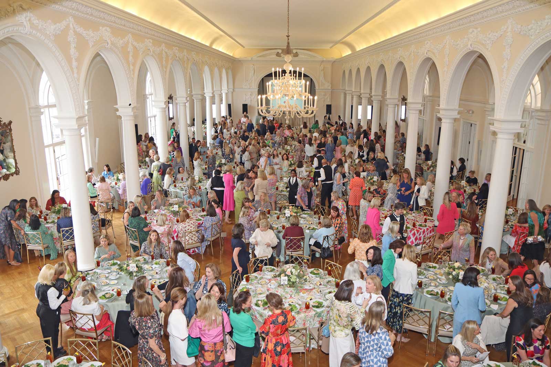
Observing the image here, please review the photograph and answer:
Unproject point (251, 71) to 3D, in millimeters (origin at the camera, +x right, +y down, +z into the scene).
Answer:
(-1662, -7660, 27922)

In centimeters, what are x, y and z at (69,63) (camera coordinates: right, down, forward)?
(-377, -219, 745)

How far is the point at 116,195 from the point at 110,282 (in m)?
6.53

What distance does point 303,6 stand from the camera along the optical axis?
11961mm

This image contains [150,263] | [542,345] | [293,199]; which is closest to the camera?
[542,345]

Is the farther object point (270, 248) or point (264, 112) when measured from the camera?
point (264, 112)

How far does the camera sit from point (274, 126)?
2170 cm

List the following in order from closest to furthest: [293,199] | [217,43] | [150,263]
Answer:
[150,263] → [293,199] → [217,43]

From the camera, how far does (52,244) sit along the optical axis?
930cm

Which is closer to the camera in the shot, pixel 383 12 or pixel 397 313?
pixel 397 313

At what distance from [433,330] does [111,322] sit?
4.84 metres

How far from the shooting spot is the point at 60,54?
7168 mm

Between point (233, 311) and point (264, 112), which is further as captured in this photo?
point (264, 112)

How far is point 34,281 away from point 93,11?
5572 millimetres

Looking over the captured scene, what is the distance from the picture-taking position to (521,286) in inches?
209

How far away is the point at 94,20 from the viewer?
820 centimetres

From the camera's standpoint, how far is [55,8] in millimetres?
6875

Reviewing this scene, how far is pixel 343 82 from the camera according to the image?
89.5 ft

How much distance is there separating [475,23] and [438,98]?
933 centimetres

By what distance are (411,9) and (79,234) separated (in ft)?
33.8

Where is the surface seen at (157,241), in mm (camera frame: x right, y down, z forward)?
(-2142, 1060, 7387)

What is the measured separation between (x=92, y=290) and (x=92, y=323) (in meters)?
0.55

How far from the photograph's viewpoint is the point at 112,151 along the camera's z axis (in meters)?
16.5
